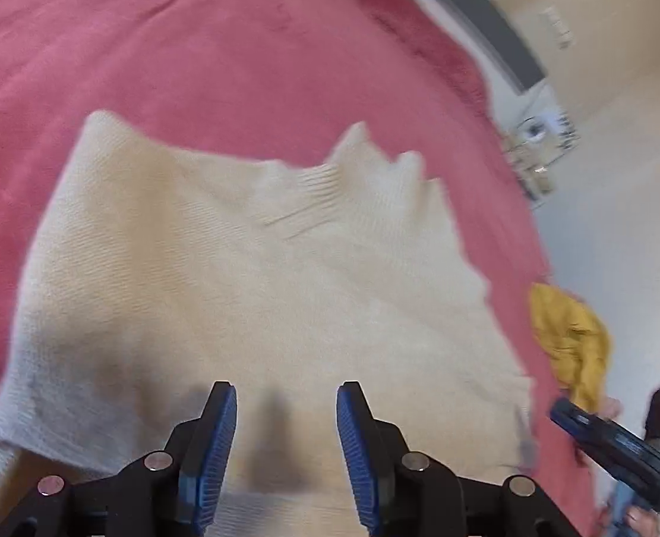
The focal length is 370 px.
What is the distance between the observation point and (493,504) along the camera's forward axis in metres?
0.07

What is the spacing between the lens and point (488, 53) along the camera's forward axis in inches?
55.53

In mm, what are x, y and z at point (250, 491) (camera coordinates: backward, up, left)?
(-136, -97, 32)

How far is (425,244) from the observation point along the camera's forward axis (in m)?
0.34

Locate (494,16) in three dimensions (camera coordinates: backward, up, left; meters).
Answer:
(-1.269, 1.149, -0.788)

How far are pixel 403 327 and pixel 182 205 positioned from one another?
16.8 cm

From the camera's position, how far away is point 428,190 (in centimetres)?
40.0

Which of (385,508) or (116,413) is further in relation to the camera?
(116,413)

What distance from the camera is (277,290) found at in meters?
0.20

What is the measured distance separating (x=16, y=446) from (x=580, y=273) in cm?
206.4

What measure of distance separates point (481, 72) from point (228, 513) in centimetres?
169.5

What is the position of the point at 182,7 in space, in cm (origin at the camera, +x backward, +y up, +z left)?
(-31.5, 30.1, 15.3)

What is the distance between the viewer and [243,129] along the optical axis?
0.877 feet

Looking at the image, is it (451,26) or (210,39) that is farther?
(451,26)

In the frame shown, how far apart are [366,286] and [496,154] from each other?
41.38 inches

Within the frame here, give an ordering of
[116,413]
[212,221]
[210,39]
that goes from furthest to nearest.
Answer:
[210,39] → [212,221] → [116,413]

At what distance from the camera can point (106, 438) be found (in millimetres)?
105

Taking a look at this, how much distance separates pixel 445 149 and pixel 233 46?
449mm

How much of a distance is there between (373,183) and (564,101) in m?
2.13

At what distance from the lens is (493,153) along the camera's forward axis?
1.06 meters

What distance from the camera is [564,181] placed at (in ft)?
6.00

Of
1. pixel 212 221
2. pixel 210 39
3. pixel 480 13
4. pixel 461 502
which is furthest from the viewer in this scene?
pixel 480 13

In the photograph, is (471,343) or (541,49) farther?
(541,49)
